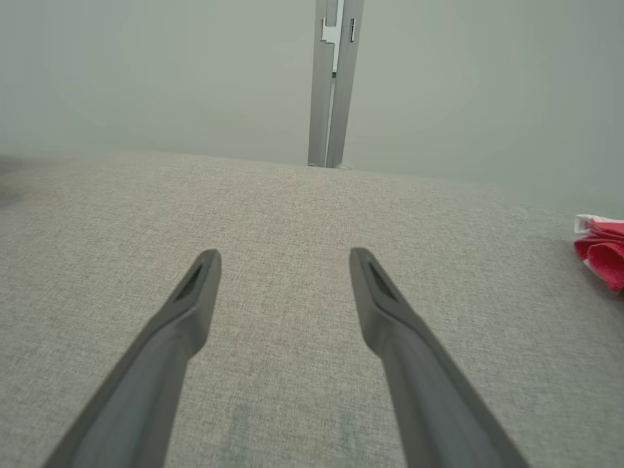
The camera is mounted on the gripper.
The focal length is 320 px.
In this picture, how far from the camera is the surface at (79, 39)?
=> Around 597 mm.
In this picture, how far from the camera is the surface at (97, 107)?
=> Around 679 mm.
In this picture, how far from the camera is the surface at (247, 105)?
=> Around 642 mm.
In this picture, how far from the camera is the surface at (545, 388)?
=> Around 177 mm.
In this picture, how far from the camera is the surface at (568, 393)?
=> Around 176 mm.
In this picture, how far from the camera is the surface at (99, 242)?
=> Around 234 mm.
